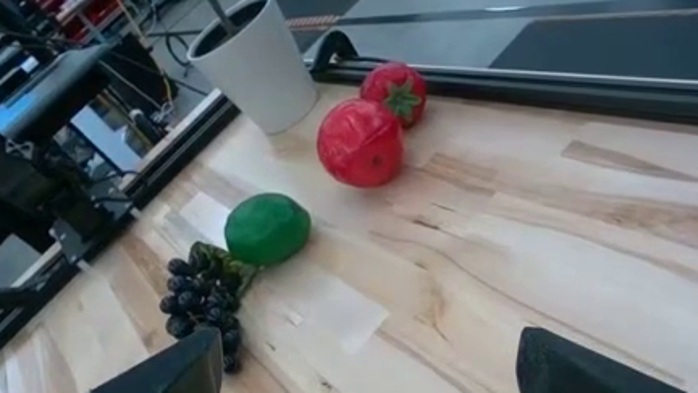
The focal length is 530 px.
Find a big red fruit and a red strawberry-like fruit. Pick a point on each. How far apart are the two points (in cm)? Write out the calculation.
Big red fruit: at (361, 131), depth ≈ 46.8 cm
Red strawberry-like fruit: at (393, 86), depth ≈ 51.0 cm
Gap in the image plane ≈ 6.5 cm
Depth gap = 51.0 - 46.8 = 4.2 cm
Straight-line distance = √(gap in the image plane² + depth gap²) = √(6.5² + 4.2²) = 7.7 cm
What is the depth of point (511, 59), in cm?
228.9
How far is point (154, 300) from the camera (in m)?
0.604
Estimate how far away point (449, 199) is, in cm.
44.8
